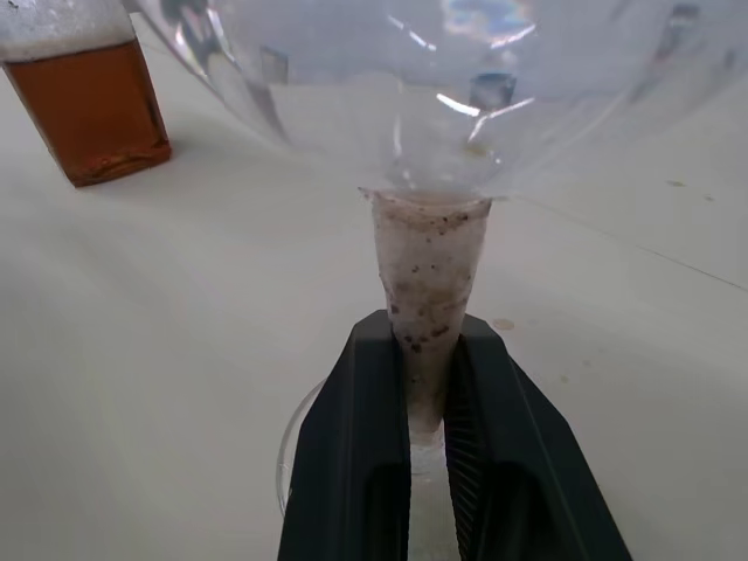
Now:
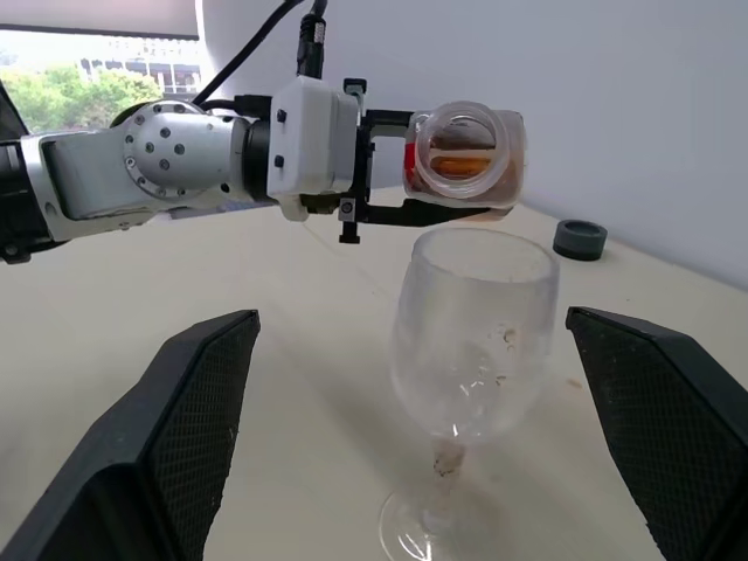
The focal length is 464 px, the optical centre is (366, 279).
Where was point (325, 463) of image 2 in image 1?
[147, 390]
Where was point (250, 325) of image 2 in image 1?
on the gripper
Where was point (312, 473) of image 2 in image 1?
[116, 420]
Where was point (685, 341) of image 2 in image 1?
on the gripper
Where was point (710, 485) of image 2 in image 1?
on the gripper
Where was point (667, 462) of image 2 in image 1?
on the gripper
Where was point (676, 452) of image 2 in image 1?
on the gripper
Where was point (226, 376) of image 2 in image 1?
on the gripper
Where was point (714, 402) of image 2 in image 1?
on the gripper
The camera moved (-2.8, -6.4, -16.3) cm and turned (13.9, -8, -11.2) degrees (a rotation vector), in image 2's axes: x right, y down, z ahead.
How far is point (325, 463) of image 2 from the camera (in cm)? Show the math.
Same point in image 1: (147, 390)
Lens distortion: small
Corrected for the turn = (147, 390) rotated by (-13.9, 8, 11.2) degrees = (180, 466)
Shift in x = 180 - 325 = -145 px
Pixels from centre = 180 - 366 = -186 px
Depth = (focal length * move right - pixels from centre * move ahead) / shift = (464 * (-2.8) - (-186) * (-16.3)) / (-145) = (-1299.2 - 3031.8) / (-145) = -4331 / (-145) = 29.9 cm
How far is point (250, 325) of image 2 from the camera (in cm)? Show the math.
Same point in image 1: it moves with the camera, so can't triangulate
Estimated depth ~ 9.7 cm
